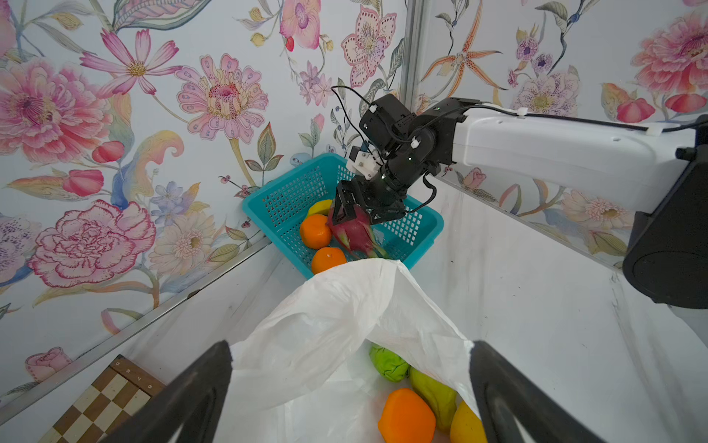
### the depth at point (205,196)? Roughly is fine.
About 0.49 metres from the camera.

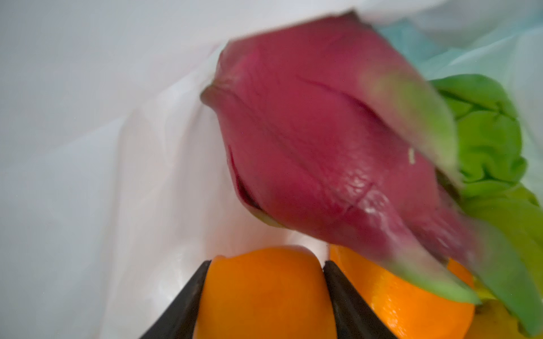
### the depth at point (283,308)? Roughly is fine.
About 0.07 metres from the camera.

